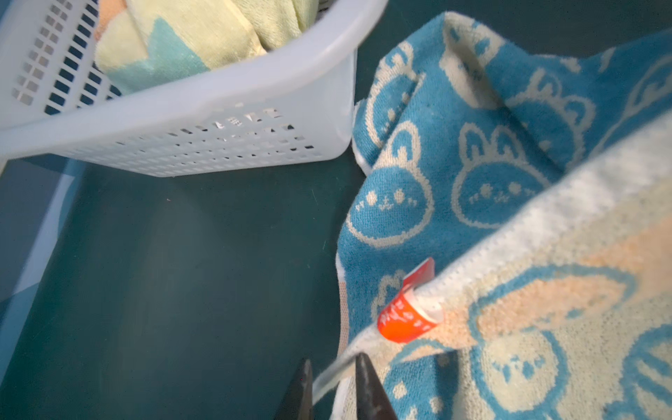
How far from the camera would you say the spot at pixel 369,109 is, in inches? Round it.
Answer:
6 inches
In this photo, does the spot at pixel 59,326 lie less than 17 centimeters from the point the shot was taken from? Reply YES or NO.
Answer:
NO
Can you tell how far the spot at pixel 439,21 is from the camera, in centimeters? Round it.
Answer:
14 centimeters
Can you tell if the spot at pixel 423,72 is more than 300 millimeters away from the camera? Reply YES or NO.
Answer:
NO
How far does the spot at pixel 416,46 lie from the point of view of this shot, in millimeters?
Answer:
141 millimeters
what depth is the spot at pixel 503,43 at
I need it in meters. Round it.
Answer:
0.12 meters
